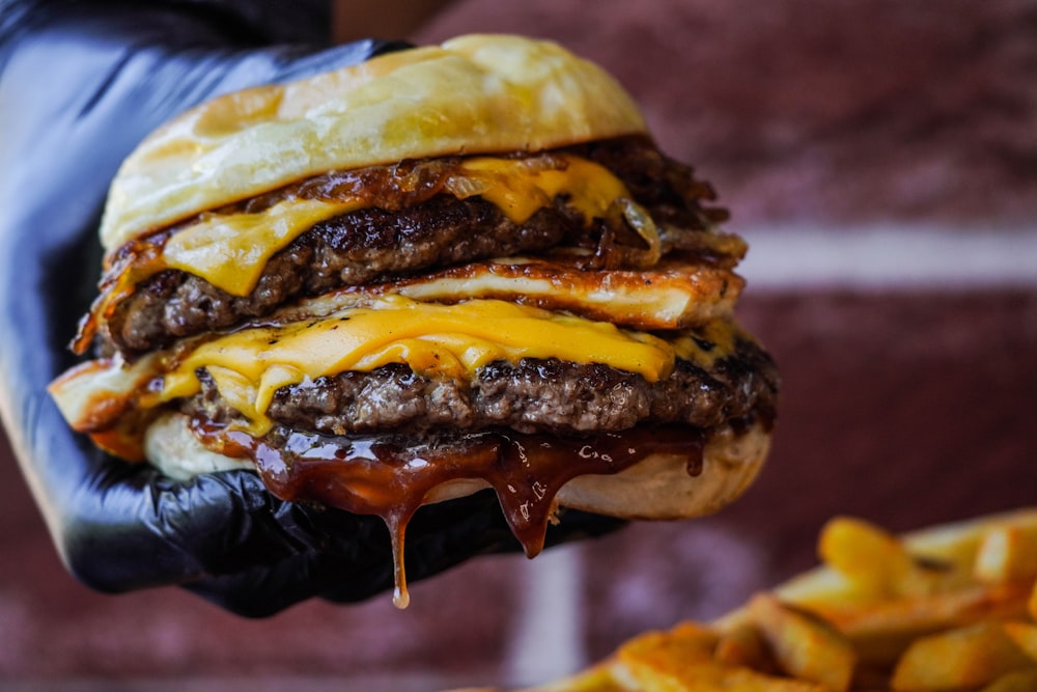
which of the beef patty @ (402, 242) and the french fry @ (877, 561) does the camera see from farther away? The french fry is further away.
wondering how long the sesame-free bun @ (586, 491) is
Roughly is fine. It measures roughly 109 mm.
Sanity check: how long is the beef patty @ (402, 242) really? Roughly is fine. Best guess, 105 mm.
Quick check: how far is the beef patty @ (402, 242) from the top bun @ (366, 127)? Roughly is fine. Roughly 21 mm.
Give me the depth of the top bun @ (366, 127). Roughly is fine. It's about 262 mm away.
